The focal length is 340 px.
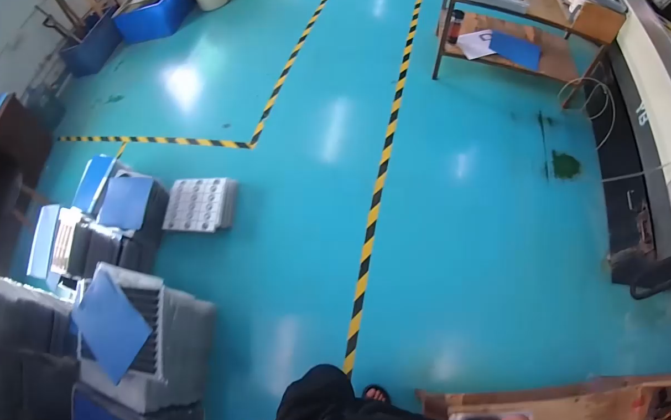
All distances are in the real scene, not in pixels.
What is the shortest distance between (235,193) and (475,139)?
1220 millimetres

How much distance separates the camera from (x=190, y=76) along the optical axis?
6.371 ft

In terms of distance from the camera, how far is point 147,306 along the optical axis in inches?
34.56

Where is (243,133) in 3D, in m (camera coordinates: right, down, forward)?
(-0.495, -0.397, 1.725)

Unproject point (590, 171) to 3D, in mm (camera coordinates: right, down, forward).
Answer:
(1363, -227, 1471)

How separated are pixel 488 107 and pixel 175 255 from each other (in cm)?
176.4

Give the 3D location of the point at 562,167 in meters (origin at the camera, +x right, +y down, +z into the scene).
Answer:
(1.188, -0.242, 1.516)

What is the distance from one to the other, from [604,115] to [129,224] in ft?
7.94

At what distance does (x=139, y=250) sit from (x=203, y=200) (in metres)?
0.37

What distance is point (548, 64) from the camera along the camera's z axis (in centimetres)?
156.5

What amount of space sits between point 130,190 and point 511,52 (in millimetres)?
2014

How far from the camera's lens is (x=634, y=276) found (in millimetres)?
950

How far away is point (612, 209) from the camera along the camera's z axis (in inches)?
48.78

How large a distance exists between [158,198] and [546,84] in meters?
2.17

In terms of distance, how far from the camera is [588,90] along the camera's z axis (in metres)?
1.56

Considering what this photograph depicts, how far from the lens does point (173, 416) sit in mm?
961

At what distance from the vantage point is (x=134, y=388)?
31.14 inches

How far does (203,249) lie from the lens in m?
1.45
